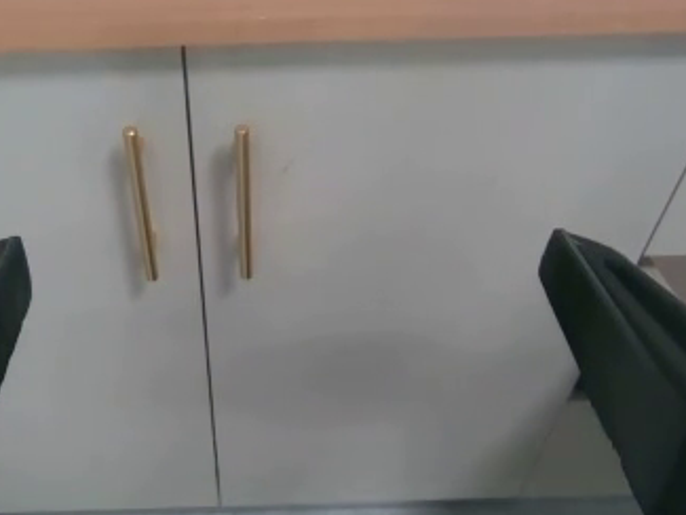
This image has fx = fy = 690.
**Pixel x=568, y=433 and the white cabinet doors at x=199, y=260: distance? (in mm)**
~542 millimetres.

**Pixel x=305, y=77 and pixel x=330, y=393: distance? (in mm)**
~395 millimetres.

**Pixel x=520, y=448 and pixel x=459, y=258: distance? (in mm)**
~376 millimetres.

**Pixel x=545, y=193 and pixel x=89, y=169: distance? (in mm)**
~378 millimetres.

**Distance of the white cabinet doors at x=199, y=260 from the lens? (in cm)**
~60.4 centimetres.

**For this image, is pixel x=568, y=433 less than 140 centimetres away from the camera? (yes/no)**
Yes.

